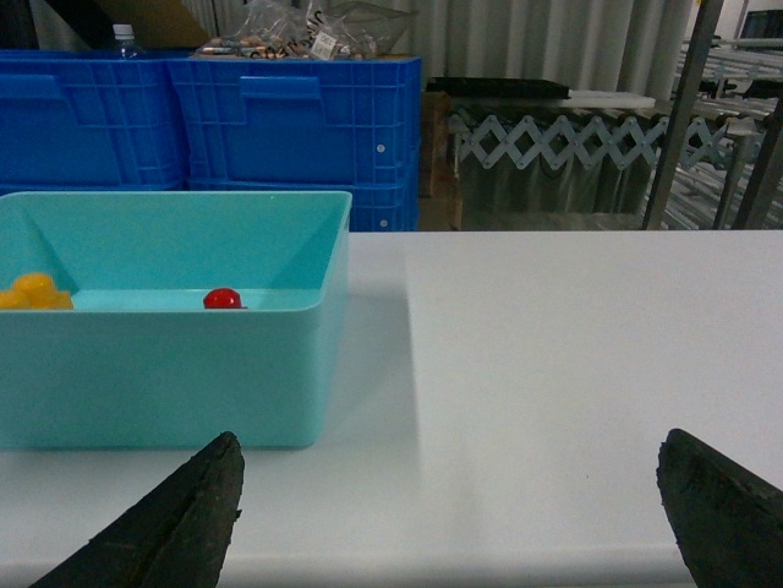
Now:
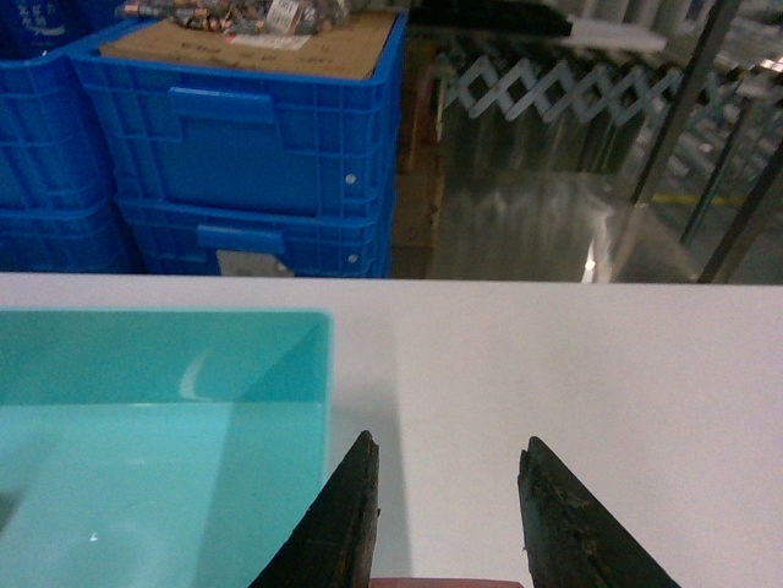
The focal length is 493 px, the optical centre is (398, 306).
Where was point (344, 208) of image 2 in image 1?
[375, 175]
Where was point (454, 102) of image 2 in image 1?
[468, 156]
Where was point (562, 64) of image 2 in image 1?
[562, 118]
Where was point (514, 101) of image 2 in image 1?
[522, 153]
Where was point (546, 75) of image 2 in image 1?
[549, 128]
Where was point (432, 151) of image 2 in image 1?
[450, 184]
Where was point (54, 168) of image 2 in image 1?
[146, 147]
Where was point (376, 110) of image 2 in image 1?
[400, 87]
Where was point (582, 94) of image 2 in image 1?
[584, 144]
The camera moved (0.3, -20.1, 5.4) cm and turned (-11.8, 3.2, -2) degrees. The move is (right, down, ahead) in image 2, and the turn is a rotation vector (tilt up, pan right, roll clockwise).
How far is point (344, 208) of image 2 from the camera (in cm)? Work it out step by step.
Same point in image 1: (375, 175)
Lens distortion: small
Without the rotation = (375, 175) rotated by (11.8, -3.2, 2) degrees = (351, 56)
Disparity in y = 56 − 208 = -152 px
Pixels from centre = 56 − 306 = -250 px
Depth = (focal length × move down − pixels from centre × move ahead) / disparity = (493 × (-20.1) − (-250) × 5.4) / (-152) = (-9909.3 − (-1350)) / (-152) = -8559.3 / (-152) = 56.3 cm
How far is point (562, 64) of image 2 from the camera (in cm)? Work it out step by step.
Same point in image 1: (562, 118)
Lens distortion: small
Without the rotation = (562, 118) rotated by (11.8, -3.2, 2) degrees = (556, 1)
Disparity in y = 1 − 64 = -63 px
Pixels from centre = 1 − 306 = -305 px
Depth = (focal length × move down − pixels from centre × move ahead) / disparity = (493 × (-20.1) − (-305) × 5.4) / (-63) = (-9909.3 − (-1647)) / (-63) = -8262.3 / (-63) = 131.1 cm
